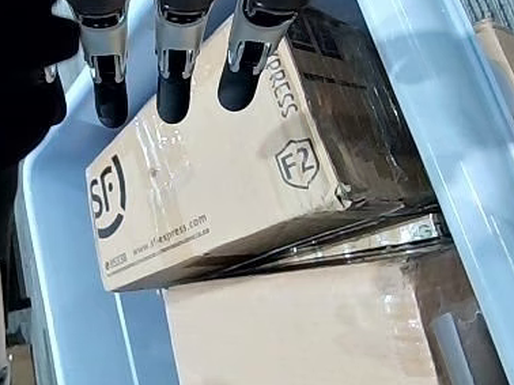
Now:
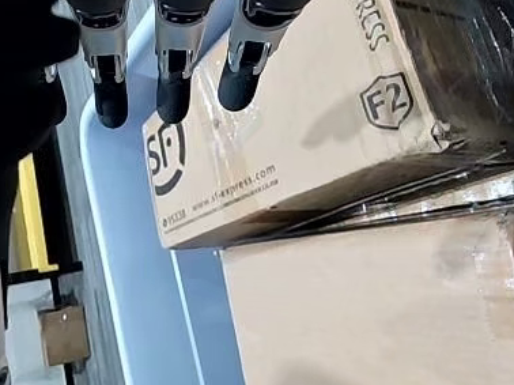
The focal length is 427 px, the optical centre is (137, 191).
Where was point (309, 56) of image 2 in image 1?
[232, 116]
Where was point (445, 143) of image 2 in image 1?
[347, 202]
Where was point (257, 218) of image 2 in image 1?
[193, 263]
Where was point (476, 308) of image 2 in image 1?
[385, 351]
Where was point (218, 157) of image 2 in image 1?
[155, 204]
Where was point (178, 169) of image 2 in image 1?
[119, 213]
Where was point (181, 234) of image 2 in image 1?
[123, 278]
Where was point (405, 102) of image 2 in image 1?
[313, 165]
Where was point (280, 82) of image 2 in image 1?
[210, 139]
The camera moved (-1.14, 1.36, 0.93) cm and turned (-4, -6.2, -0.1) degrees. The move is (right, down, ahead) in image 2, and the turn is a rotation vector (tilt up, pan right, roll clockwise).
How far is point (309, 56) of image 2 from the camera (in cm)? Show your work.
In image 1: (232, 116)
Lens distortion: small
Corrected for the turn = (232, 116) rotated by (4, 6.2, 0.1) degrees = (284, 82)
Shift in y = 82 - 56 = 26 px
Pixels from centre = 82 - 191 = -109 px
Depth = (focal length * move down - pixels from centre * move ahead) / shift = (427 * 1.36 - (-109) * 0.93) / 26 = (580.72 - (-101.37)) / 26 = 682.09 / 26 = 26.2 cm
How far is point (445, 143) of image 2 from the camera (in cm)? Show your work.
In image 1: (347, 202)
Lens distortion: small
Corrected for the turn = (347, 202) rotated by (4, 6.2, 0.1) degrees = (408, 172)
Shift in x = 408 - 445 = -37 px
Pixels from centre = 408 - 137 = 271 px
Depth = (focal length * move right - pixels from centre * move ahead) / shift = (427 * (-1.14) - 271 * 0.93) / (-37) = (-486.78 - 252.03) / (-37) = -738.81 / (-37) = 20.0 cm
